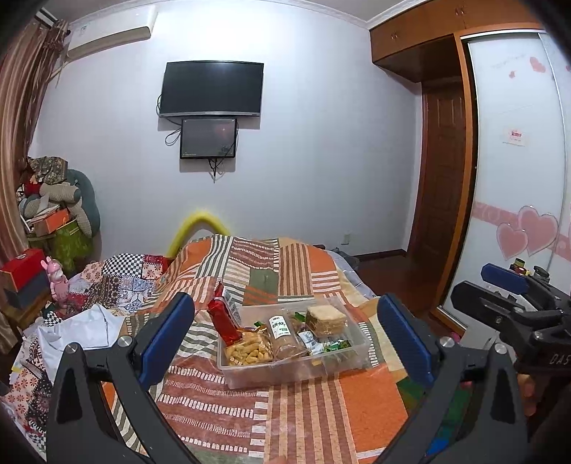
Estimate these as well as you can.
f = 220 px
i need the depth for the wafer block at column 326, row 318

36.6 cm, roughly.

Tell me how far into the scene the red packet at column 223, row 318 sits, measured from the camera.

33.7 cm, roughly.

Find the depth of the biscuit roll at column 281, row 331.

About 32.6 cm.

Measure how far the red packet at column 223, row 318 and the wafer block at column 326, row 318 are from each other.

17.6 cm

Depth reading at the TV at column 211, row 88?

125.1 cm from the camera.

Which sits further from the lens, point column 171, row 271 or point column 340, row 357?

Point column 171, row 271 lies farther out.

Estimate depth: point column 147, row 248.

The depth is 150.6 cm.

Does point column 460, row 235 lie beyond 53 cm of the camera? (Y/N)

Y

